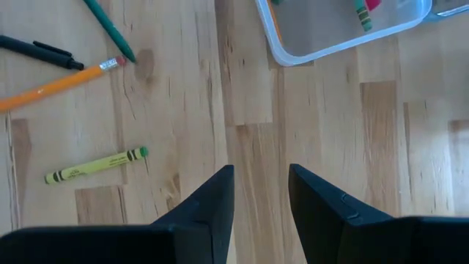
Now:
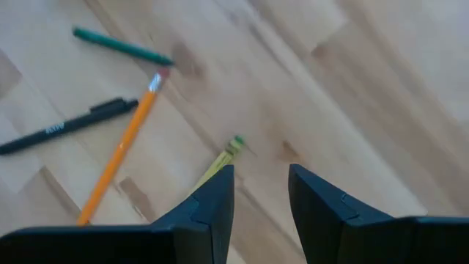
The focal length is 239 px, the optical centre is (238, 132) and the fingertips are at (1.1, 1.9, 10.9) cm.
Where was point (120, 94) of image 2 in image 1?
[71, 51]
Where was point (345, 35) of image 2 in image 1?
[264, 131]
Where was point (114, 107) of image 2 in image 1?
[58, 56]
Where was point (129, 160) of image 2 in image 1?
[38, 107]
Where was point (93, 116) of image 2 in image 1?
[33, 50]
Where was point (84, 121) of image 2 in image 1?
[21, 48]
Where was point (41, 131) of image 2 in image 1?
out of view
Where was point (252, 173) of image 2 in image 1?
[135, 182]
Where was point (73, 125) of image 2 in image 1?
[8, 44]
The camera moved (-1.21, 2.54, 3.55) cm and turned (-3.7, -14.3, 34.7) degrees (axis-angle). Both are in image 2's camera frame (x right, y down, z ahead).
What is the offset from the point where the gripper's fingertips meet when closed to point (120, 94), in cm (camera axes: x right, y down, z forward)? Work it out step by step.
Match in image 1: (71, 51)
Lens distortion: small
Without the rotation = (71, 51) rotated by (3.7, 14.3, -34.7) degrees = (127, 127)
Parallax in y = 127 − 94 = 33 px
Pixels from centre = 127 − 132 = -5 px
Depth = (focal length × move down − pixels from centre × move ahead) / parallax = (239 × 2.54 − (-5) × 3.55) / 33 = (607.06 − (-17.75)) / 33 = 624.81 / 33 = 18.9 cm
Right of the camera = (x − centre x) × depth / focal length = (120 − 238) × 18.9 / 239 = -9.3 cm
Down from the camera = (y − centre y) × depth / focal length = (94 − 132) × 18.9 / 239 = -3.0 cm
Offset = (right, down, depth) − fingertips = (-9.3, -3.0, 18.9) − (1.1, 1.9, 10.9) = (-10.4, -4.9, 8.0) cm
Would the fingertips close on that exact spot? no
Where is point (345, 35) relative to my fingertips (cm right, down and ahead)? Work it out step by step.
Match in image 1: (264, 131)
Lens distortion: small
Without the rotation = (264, 131) rotated by (3.7, 14.3, -34.7) degrees = (313, 82)
Parallax in y = 82 − 35 = 47 px
Pixels from centre = 82 − 132 = -50 px
Depth = (focal length × move down − pixels from centre × move ahead) / parallax = (239 × 2.54 − (-50) × 3.55) / 47 = (607.06 − (-177.5)) / 47 = 784.56 / 47 = 16.7 cm
Right of the camera = (x − centre x) × depth / focal length = (345 − 238) × 16.7 / 239 = 7.5 cm
Down from the camera = (y − centre y) × depth / focal length = (35 − 132) × 16.7 / 239 = -6.8 cm
Offset = (right, down, depth) − fingertips = (7.5, -6.8, 16.7) − (1.1, 1.9, 10.9) = (6.4, -8.7, 5.8) cm
Would the fingertips close on that exact spot? no
